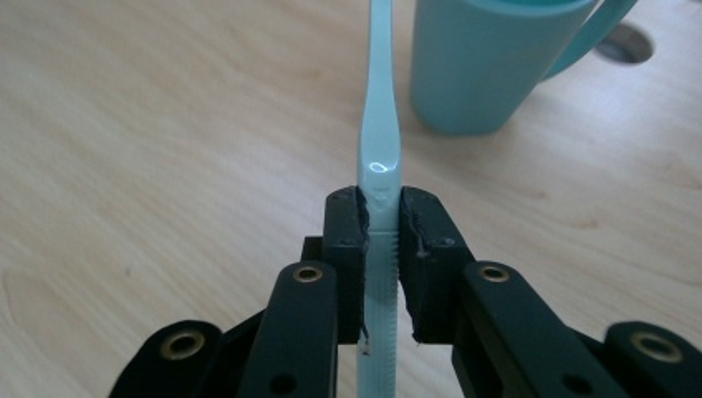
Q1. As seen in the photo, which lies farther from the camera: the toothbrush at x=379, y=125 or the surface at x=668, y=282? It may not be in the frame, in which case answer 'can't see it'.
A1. surface at x=668, y=282

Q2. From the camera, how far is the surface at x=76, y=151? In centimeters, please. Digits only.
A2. 24.2

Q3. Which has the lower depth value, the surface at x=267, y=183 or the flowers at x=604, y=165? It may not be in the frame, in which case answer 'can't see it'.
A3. can't see it

